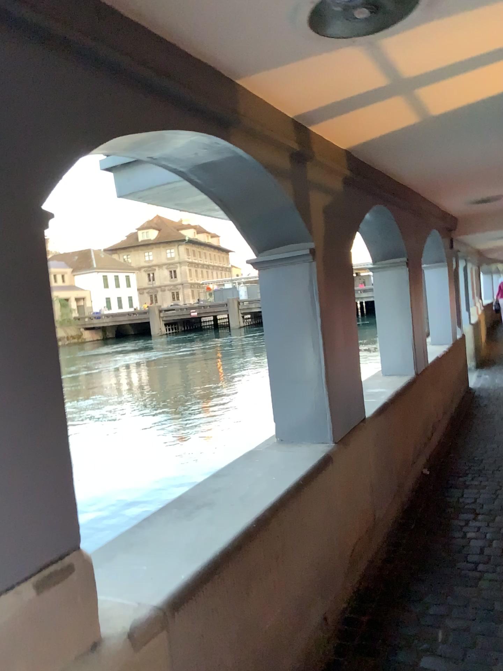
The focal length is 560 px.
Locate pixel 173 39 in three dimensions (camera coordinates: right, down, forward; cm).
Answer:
(-22, -84, 161)

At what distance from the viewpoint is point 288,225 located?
2627 mm

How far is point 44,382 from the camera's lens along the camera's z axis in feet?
3.87

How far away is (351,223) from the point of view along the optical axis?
123 inches

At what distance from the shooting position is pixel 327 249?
2812 mm

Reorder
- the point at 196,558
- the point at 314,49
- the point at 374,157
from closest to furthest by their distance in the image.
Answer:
the point at 196,558, the point at 314,49, the point at 374,157

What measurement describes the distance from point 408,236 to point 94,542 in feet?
11.2

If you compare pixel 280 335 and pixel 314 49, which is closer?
pixel 314 49

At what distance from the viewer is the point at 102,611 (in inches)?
52.0

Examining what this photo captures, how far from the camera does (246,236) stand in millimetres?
2666

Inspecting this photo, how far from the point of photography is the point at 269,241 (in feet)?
8.74

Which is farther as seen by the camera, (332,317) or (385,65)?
(332,317)

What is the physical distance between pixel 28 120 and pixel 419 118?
76.8 inches

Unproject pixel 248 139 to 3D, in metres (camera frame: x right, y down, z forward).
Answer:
(-0.01, -0.72, 2.12)

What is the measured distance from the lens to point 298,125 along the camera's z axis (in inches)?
95.2

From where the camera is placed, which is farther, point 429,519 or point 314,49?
point 429,519

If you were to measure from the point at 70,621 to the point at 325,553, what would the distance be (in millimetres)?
1418

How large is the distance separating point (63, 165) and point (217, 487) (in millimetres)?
1348

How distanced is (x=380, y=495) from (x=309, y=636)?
1.22 m

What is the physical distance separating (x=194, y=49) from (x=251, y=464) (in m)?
1.60

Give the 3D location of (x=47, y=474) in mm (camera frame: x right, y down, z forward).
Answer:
(-431, 310, 1183)

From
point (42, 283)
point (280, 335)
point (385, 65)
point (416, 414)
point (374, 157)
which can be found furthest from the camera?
point (416, 414)

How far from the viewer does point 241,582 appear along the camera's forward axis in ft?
5.63
